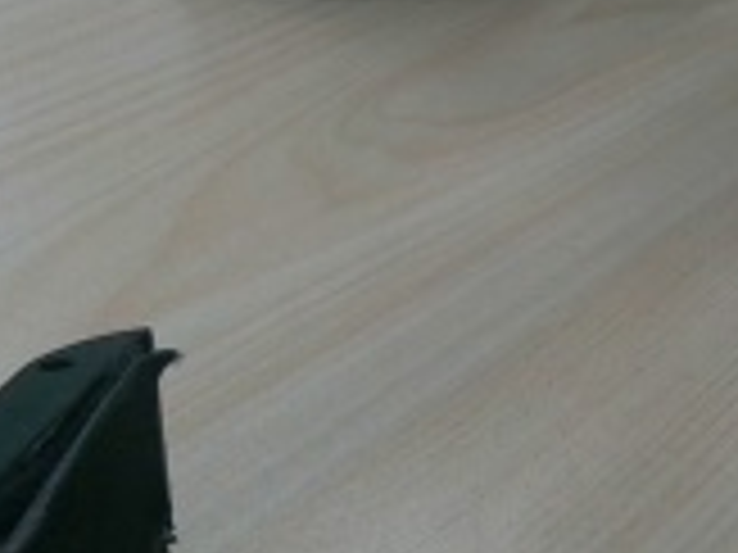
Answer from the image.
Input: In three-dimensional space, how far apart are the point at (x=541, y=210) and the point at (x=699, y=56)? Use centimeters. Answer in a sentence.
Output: The actual distance between the point at (x=541, y=210) and the point at (x=699, y=56) is close to 8.1 centimeters.
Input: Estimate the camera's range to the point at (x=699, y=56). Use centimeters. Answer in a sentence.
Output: From where the picture was taken, the point at (x=699, y=56) is about 25.8 centimeters away.
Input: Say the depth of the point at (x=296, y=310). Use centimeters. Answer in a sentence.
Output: The estimated depth of the point at (x=296, y=310) from the camera is 19.1 centimeters.
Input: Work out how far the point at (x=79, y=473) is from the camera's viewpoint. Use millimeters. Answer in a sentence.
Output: Measured from the camera, the point at (x=79, y=473) is 77 millimeters away.
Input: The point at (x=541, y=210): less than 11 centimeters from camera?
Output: No
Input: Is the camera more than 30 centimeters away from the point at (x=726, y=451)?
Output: No
